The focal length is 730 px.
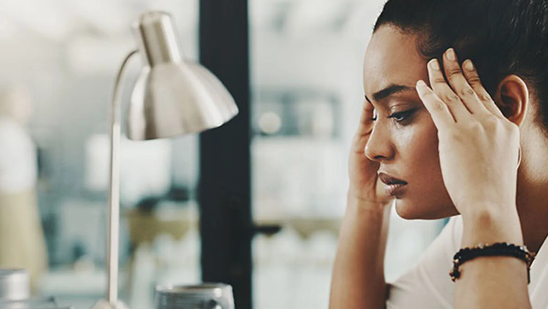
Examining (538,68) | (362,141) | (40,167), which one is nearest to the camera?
(538,68)

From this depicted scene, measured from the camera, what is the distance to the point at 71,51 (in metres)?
2.18

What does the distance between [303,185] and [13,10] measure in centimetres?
102

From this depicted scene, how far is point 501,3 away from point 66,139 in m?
1.43

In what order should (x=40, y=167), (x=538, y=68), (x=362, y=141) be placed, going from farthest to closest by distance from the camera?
(x=40, y=167)
(x=362, y=141)
(x=538, y=68)

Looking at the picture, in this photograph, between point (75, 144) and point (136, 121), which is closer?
point (136, 121)

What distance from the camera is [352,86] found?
2.17 m

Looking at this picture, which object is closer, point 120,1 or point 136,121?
point 136,121

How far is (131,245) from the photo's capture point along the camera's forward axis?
87.0 inches

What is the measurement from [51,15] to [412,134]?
55.4 inches

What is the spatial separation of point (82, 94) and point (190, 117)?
1.08 meters

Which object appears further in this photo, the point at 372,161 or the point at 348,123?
the point at 348,123

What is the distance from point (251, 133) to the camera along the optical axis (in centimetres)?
220

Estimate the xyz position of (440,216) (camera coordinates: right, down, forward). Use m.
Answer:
(0.28, 0.10, 1.22)

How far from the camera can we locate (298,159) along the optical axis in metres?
2.24

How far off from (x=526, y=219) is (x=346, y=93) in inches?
40.5

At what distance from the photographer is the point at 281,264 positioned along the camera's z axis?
2.25 meters

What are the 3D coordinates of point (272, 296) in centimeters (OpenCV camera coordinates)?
(0, 43, 224)

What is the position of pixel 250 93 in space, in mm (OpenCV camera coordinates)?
(-69, -183, 2193)

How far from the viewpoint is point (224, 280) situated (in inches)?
85.8

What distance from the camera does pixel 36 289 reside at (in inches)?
86.4

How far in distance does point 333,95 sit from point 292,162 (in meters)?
0.25

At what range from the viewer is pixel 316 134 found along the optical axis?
87.2 inches
